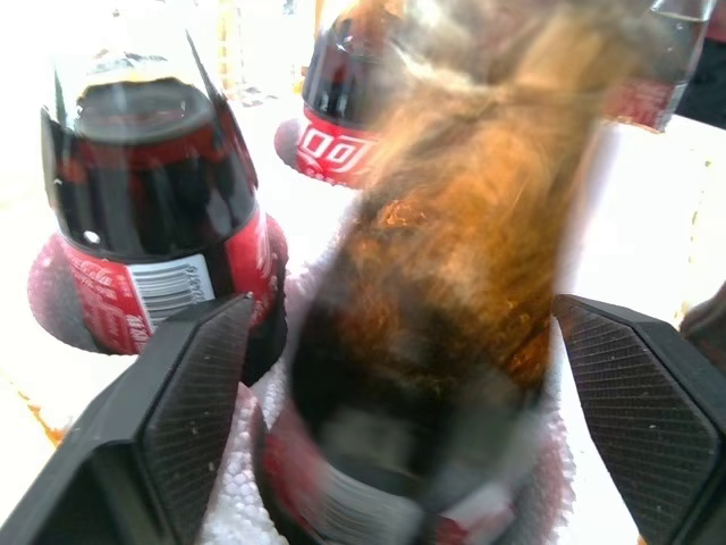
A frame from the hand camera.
Seen from the camera, the surface at (168,333) lies at a depth of 76 mm.
Relative to the camera, the surface at (91,370) sits at a depth of 100 mm.
The surface at (125,142) is at a depth of 97 mm.
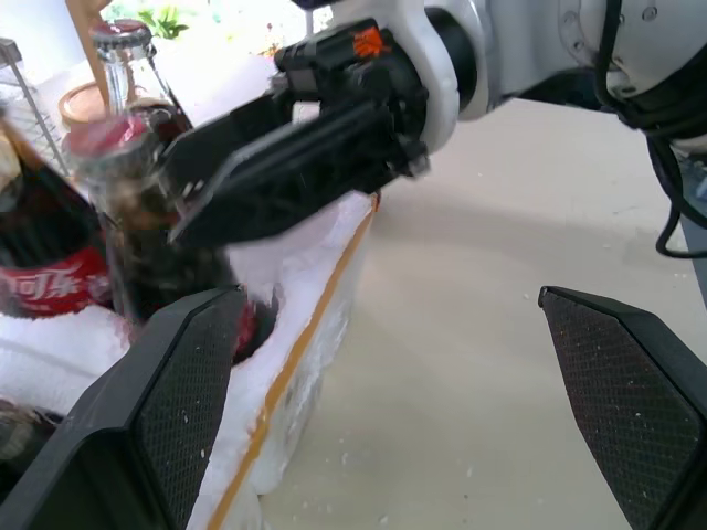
Seen from the camera, the surface at (200,407) lies at a depth of 75 mm.
Relative to the camera, the surface at (369,80) sits at a depth of 145 mm.
The surface at (613,272) is at a depth of 363 mm.
